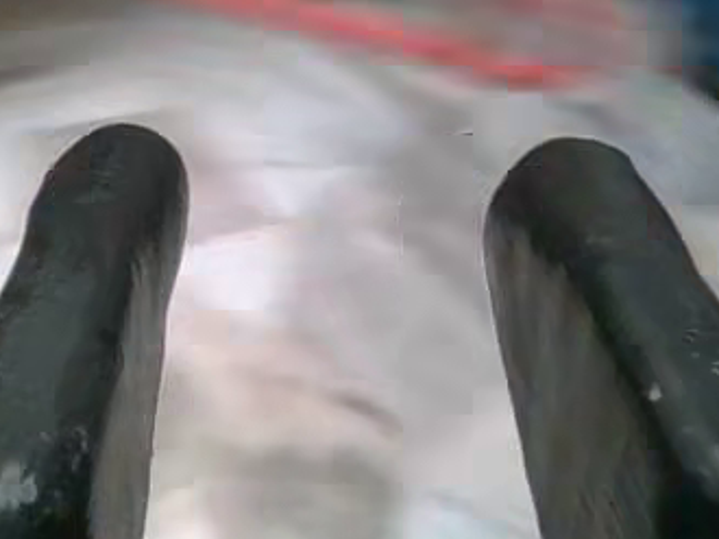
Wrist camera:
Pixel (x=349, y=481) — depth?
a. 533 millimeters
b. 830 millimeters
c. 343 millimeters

b

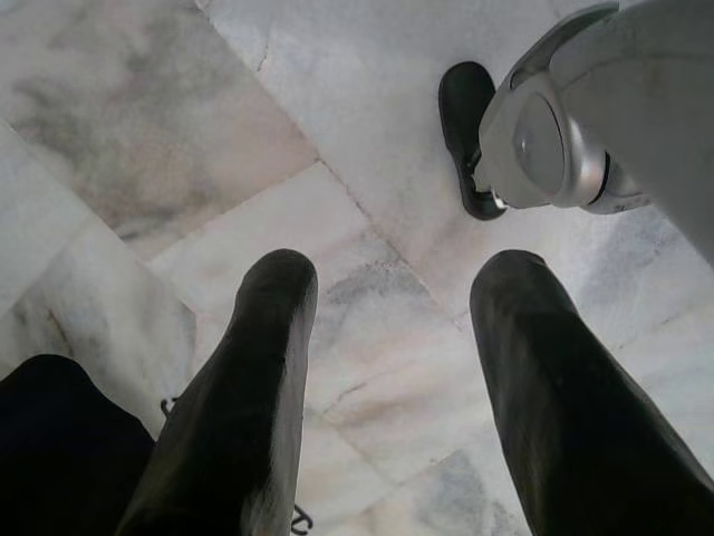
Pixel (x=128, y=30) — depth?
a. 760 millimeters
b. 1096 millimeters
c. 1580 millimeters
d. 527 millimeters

d

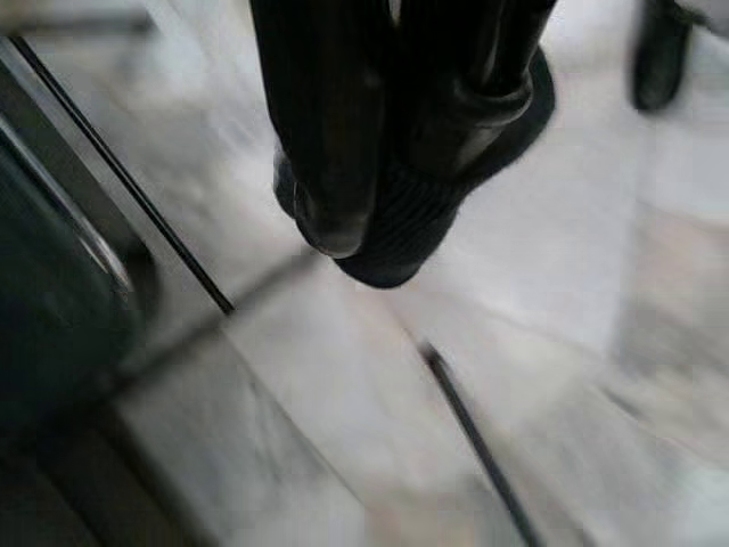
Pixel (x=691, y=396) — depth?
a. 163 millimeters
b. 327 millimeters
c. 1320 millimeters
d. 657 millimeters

d

